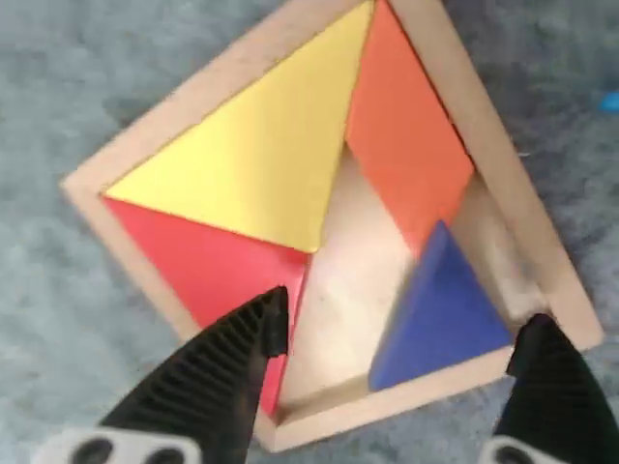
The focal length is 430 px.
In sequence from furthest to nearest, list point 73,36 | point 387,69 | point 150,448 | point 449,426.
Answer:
point 449,426, point 73,36, point 387,69, point 150,448

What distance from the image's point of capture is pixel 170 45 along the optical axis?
0.126 meters

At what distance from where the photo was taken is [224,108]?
0.119 meters

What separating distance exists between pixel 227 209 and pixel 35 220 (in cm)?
8.0

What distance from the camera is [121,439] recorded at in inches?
2.82

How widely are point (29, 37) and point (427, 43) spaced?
0.389 feet

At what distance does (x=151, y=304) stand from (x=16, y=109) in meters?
0.078

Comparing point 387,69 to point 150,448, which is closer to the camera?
point 150,448

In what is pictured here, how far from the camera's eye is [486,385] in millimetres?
147

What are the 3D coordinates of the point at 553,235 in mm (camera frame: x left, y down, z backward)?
(-62, 1, -115)

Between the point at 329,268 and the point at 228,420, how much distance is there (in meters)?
0.067

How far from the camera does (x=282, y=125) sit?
0.385 feet

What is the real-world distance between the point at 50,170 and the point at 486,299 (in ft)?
0.480

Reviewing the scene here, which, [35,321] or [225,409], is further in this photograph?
[35,321]

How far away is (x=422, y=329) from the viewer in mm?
132

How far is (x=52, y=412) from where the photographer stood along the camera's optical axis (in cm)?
19.4

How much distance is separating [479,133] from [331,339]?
0.267 ft

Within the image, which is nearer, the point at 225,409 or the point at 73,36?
the point at 225,409

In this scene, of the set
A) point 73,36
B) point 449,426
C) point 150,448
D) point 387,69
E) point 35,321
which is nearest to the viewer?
point 150,448

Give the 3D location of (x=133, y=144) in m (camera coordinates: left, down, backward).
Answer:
(0.054, -0.026, -0.128)

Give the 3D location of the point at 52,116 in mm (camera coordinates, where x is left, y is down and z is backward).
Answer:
(86, -37, -141)

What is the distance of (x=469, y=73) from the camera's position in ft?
0.345

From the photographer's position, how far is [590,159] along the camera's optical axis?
116 mm
